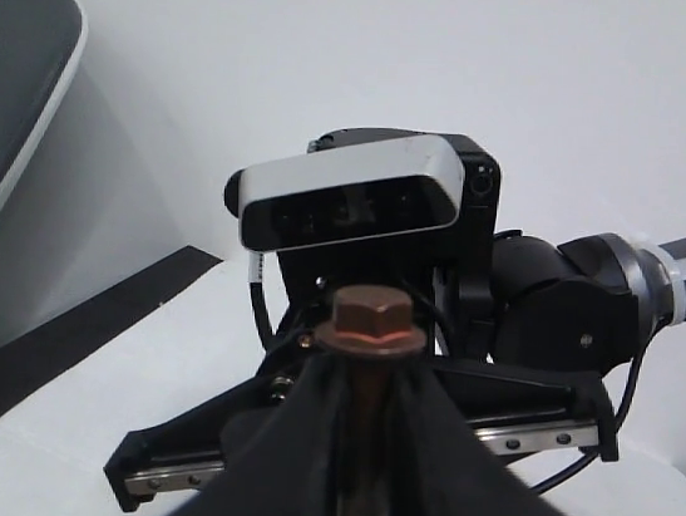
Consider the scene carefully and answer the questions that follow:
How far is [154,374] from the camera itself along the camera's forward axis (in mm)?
512

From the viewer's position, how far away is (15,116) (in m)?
0.507

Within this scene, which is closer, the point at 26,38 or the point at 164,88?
the point at 26,38

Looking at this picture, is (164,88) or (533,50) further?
(164,88)

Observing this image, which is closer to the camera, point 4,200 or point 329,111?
point 4,200

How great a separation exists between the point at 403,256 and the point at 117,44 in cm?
58.2

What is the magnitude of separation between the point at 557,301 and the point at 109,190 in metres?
0.615

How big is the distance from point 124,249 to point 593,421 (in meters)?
0.680

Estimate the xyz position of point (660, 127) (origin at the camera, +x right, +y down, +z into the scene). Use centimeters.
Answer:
(29.1, -12.0, 56.2)

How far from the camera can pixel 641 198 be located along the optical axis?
0.587 meters

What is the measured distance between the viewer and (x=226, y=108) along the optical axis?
67.4 cm

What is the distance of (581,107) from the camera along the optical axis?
574 millimetres

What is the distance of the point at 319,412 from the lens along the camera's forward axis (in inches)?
3.70

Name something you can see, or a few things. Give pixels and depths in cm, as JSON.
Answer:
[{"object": "bolt", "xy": [360, 324], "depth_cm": 10.5}]

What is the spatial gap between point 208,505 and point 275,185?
0.131 meters

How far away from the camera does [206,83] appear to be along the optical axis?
67.1 cm

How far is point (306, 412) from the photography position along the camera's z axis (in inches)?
3.71

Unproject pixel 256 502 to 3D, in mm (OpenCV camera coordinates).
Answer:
(-10, 28, 71)
